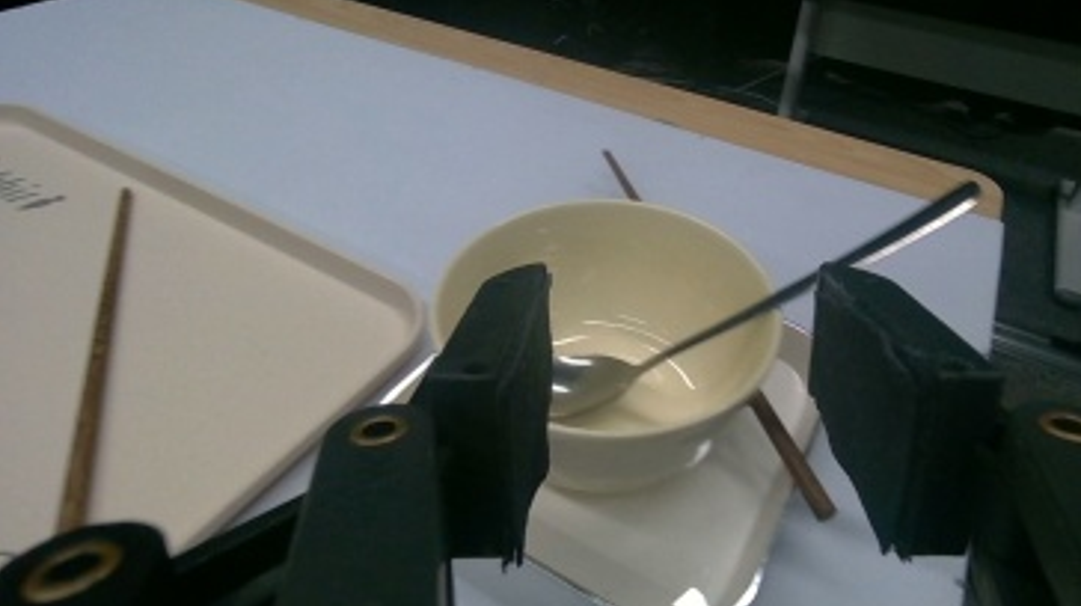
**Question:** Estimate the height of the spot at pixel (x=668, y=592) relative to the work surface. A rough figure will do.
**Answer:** Its height is 0.00 m.

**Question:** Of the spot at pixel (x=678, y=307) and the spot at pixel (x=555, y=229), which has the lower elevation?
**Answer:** The spot at pixel (x=678, y=307) is lower.

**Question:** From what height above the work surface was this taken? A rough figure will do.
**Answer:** It's 0.22 m up.

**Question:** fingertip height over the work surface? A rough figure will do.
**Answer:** The tips are 0.15 m up.

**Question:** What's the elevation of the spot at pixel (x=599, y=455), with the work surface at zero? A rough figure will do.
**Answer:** It's 0.06 m up.

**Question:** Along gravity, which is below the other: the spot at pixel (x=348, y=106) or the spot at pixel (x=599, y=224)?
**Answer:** It's the spot at pixel (x=348, y=106).

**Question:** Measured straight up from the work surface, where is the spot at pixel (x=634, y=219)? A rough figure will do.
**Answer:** It's 0.06 m up.

